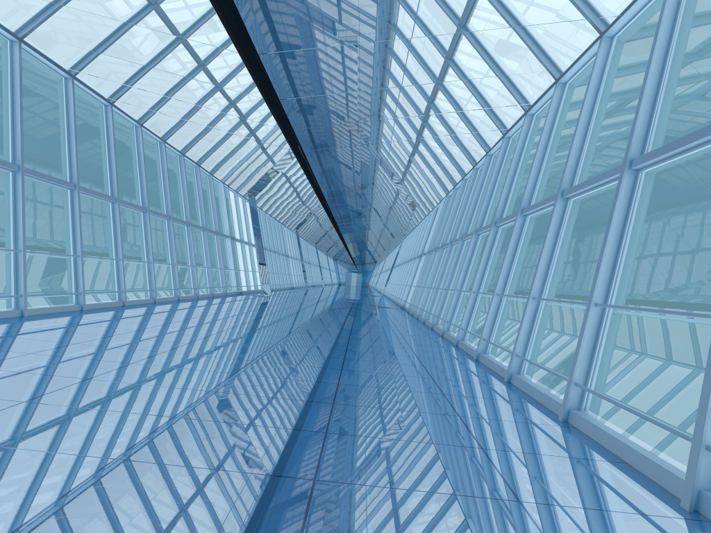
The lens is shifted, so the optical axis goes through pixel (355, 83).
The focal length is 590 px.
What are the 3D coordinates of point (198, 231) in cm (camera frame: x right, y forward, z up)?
(-920, 3441, -867)

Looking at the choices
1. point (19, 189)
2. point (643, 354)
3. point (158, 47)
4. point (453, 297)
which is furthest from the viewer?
point (643, 354)

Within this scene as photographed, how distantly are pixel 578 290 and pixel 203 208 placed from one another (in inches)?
601

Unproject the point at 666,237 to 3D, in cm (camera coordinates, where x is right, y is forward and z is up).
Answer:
(1636, 3096, -809)

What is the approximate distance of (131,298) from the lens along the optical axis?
94.8 feet

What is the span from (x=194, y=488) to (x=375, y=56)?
5.83 m

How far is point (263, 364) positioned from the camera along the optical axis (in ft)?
21.2

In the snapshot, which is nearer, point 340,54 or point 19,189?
point 340,54

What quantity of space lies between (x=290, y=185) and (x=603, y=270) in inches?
587

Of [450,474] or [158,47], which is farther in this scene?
[158,47]

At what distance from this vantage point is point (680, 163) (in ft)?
114

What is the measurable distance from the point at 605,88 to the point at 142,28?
32.2m

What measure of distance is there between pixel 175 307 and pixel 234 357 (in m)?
7.84

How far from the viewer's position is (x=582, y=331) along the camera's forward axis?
16.7 feet

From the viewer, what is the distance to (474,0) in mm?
6633

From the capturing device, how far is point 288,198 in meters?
23.6

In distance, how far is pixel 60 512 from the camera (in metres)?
2.29

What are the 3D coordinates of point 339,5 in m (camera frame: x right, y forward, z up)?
(-0.17, 6.38, 0.85)

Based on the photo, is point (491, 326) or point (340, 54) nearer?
point (340, 54)

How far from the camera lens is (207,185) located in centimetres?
3857

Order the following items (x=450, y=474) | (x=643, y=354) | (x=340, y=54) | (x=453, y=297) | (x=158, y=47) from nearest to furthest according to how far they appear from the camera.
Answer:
(x=450, y=474) < (x=340, y=54) < (x=158, y=47) < (x=453, y=297) < (x=643, y=354)

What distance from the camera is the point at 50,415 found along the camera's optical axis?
3.64 metres

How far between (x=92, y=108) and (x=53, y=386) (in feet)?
117
